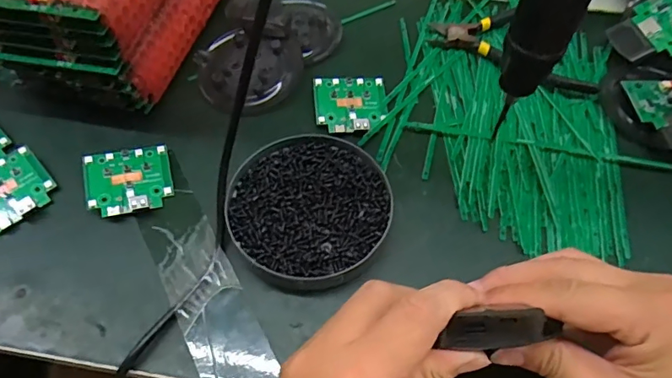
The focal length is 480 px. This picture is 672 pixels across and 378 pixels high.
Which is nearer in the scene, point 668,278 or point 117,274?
point 668,278

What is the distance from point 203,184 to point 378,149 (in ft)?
0.451

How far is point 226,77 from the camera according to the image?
411 millimetres

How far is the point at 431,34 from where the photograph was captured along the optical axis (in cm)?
44.9

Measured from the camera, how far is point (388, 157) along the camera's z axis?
1.235 ft

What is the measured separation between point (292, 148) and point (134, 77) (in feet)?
0.440

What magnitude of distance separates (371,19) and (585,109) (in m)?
0.209

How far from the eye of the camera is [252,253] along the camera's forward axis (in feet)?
1.022

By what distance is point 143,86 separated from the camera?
14.84 inches

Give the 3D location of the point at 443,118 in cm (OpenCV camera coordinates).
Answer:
(8.9, -5.8, 39.7)

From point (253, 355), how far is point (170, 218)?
0.387ft

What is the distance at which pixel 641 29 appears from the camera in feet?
1.398

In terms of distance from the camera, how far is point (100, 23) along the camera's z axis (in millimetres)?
312

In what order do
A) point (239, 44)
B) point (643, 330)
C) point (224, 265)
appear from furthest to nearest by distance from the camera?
point (239, 44) → point (224, 265) → point (643, 330)

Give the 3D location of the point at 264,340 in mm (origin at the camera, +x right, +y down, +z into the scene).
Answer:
(-45, 95, 303)

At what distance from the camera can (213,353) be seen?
298mm

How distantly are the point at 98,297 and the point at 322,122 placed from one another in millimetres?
204

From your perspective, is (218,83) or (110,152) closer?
(110,152)

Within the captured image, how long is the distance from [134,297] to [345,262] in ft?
0.464

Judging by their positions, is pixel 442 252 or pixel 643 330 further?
pixel 442 252

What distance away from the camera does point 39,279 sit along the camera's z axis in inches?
12.80

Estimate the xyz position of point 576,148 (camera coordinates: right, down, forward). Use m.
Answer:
(0.189, -0.032, 0.378)

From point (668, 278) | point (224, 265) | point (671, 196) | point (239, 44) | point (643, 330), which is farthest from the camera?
point (239, 44)
